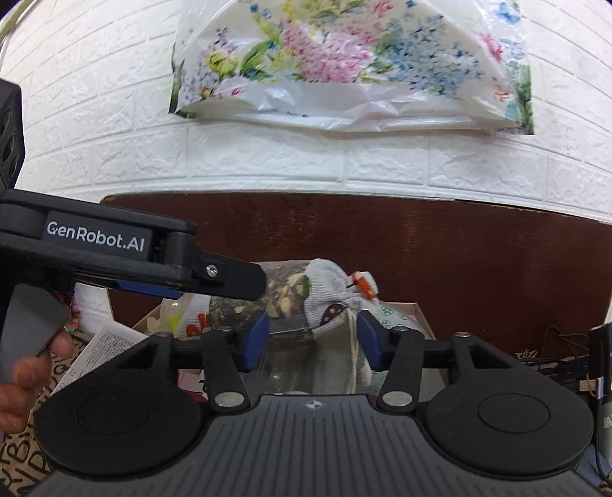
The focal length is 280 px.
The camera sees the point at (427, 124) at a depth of 28.9 cm.
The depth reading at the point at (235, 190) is 32.5 cm.
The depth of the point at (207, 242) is 34.0 cm.
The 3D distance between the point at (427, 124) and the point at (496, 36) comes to 16.8 cm.
